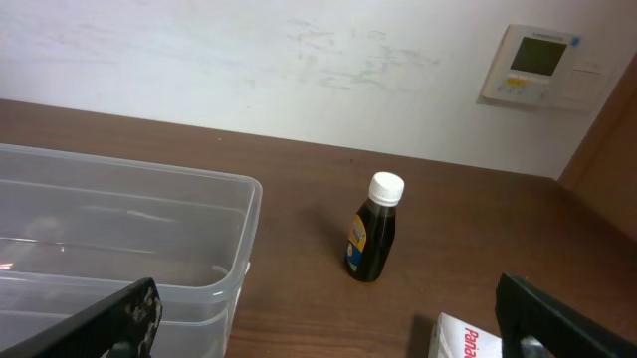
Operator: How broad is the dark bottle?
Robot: 1.6 inches
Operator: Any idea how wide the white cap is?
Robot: 1.2 inches
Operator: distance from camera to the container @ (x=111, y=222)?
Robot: 11.7 inches
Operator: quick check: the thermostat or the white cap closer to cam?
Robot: the white cap
